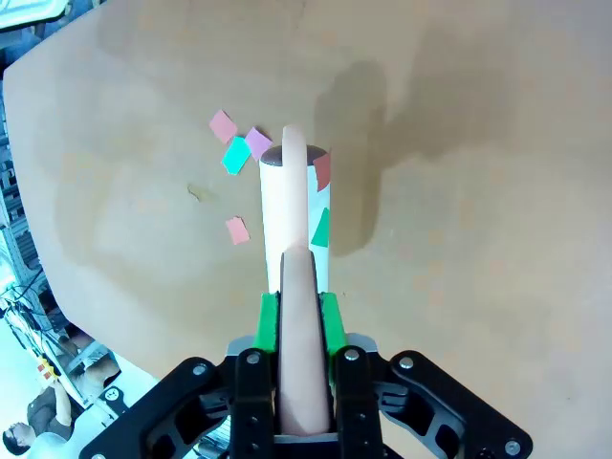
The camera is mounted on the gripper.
Query: Between the spot at column 276, row 103 and the spot at column 440, row 376, which is further from where the shot was taken?
Result: The spot at column 276, row 103.
Query: What's the front-to-back distance from the spot at column 377, row 159 to the spot at column 51, row 348, relative to the camera (cm)?
Result: Approximately 116 cm.
Query: What's the depth of the spot at column 450, row 70 in this frame (cm)?
Result: Approximately 20 cm.
Query: Which is the far one, the spot at column 155, row 78 or the spot at column 500, row 427?
Result: The spot at column 155, row 78.
Query: Now find how far the spot at column 276, row 103 is from the spot at column 440, row 376. Give it in cm.
Result: Approximately 23 cm.
Query: Please give distance of the spot at column 377, row 159 from the spot at column 51, row 348. Give it in cm.
Result: Approximately 193 cm.
Query: Based on this photo, what's the distance between the spot at column 450, row 70 and the spot at column 155, row 78 (cm)?
Result: Approximately 28 cm.
